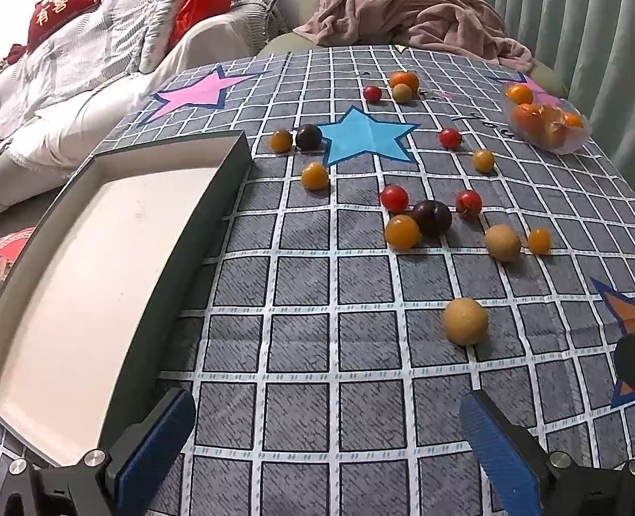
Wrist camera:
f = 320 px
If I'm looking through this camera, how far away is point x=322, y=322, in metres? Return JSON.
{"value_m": 0.181}
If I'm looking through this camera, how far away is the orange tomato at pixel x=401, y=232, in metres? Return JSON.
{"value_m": 0.202}
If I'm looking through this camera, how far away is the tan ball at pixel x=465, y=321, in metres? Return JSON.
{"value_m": 0.154}
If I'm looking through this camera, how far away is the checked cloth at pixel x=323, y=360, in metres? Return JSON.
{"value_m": 0.166}
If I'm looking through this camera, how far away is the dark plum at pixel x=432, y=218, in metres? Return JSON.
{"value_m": 0.204}
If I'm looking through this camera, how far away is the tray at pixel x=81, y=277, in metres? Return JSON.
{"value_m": 0.220}
